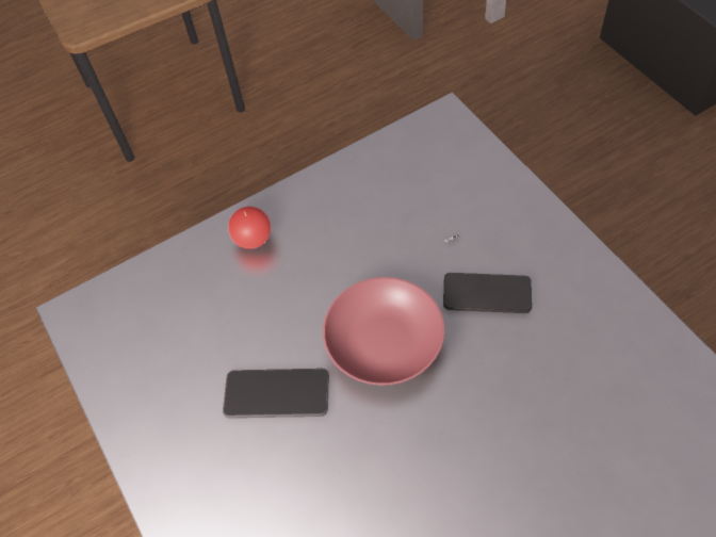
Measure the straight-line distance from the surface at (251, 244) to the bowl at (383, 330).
0.27 m
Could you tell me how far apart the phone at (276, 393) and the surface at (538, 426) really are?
0.39 m
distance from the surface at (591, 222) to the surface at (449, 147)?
0.89 m
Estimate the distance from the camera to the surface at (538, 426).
1.13 m
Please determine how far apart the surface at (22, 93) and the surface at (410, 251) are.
1.85 m
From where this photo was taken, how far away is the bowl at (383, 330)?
1.22 m
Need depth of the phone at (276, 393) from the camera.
1.17 m
